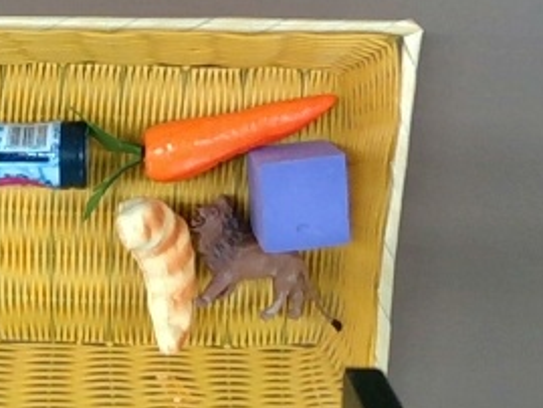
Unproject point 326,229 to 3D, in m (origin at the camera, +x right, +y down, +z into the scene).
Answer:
(0.033, 0.015, 0.505)

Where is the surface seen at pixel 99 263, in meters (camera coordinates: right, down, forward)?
(-0.125, 0.043, 0.568)

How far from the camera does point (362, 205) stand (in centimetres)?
52.4

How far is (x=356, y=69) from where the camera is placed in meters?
0.51

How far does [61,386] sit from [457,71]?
351mm

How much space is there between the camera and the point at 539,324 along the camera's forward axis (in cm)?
62.3

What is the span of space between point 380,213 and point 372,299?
56 mm

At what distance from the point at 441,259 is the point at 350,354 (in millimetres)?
105

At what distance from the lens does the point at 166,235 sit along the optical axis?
511 millimetres

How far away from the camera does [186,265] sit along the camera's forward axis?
53.4 cm

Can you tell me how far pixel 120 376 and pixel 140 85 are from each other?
0.669 ft

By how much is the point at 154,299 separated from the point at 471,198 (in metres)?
0.24

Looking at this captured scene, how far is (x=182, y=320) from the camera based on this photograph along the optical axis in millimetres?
547

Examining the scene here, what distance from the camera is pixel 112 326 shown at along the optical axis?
0.58 meters

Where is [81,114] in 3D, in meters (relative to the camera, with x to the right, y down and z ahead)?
(-0.134, -0.063, 0.540)

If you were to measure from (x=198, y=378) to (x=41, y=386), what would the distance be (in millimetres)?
109

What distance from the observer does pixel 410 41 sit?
0.46 m

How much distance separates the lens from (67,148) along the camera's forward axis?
0.52 m
